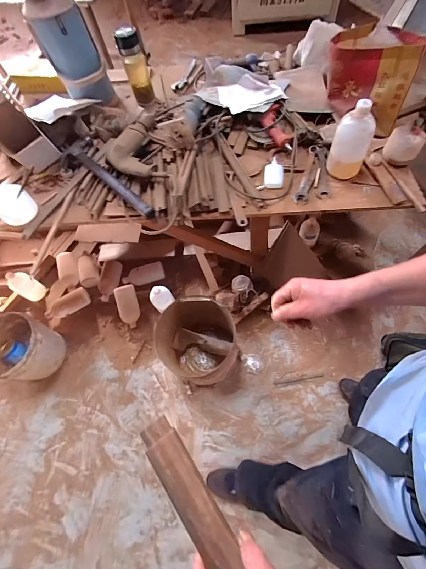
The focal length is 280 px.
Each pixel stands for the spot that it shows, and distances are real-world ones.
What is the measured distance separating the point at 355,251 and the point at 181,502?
4.537 feet

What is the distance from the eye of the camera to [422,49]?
2.094 ft

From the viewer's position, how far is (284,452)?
1.16 m

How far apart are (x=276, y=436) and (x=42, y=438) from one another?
0.98 meters

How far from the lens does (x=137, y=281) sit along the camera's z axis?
4.753 feet

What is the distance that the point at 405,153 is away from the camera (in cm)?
74.0

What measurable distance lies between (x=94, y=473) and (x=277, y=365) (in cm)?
85.7

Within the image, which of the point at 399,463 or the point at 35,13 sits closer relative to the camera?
the point at 399,463

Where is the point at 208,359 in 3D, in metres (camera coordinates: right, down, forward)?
(-0.014, 0.332, 1.306)

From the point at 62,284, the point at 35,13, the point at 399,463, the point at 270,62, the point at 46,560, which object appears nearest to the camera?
the point at 399,463

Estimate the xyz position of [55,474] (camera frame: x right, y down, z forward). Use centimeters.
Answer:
(-62.5, 74.4, 121.8)

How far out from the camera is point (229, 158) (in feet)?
2.83

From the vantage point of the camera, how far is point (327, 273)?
4.610ft

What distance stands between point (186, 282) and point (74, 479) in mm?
920

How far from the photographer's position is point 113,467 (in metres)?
1.21

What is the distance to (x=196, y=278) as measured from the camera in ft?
4.78

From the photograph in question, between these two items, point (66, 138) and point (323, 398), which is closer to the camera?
point (66, 138)

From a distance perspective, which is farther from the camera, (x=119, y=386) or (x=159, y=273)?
(x=159, y=273)

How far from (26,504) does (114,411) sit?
421 mm

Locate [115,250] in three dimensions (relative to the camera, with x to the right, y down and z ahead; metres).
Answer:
(-0.543, -0.199, 1.579)

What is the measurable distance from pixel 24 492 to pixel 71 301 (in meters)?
0.77

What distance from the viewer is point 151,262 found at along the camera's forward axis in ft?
4.75

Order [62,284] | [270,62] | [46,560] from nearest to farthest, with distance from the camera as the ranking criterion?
[270,62], [46,560], [62,284]
